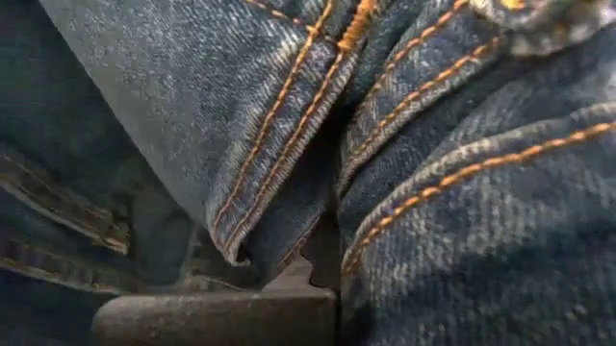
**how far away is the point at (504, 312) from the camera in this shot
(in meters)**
Estimated at 0.034 meters.

